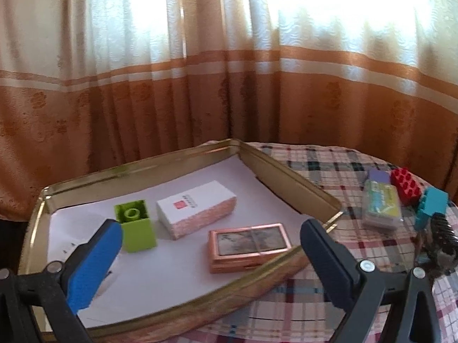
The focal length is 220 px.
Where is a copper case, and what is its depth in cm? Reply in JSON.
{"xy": [239, 262], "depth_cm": 16.4}
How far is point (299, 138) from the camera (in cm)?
53.7
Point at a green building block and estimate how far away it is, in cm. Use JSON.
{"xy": [132, 214], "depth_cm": 18.9}
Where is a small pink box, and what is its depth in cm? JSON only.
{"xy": [186, 211], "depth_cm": 20.8}
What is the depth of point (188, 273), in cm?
16.9
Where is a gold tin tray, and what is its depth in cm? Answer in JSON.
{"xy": [133, 176], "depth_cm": 26.8}
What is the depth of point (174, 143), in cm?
81.1
